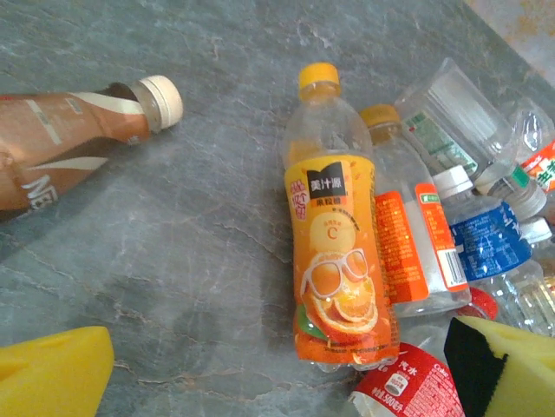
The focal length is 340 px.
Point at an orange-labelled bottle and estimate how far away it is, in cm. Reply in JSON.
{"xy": [338, 261], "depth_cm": 19.9}
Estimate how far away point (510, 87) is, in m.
0.422
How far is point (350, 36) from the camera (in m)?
0.330
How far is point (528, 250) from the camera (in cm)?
26.2
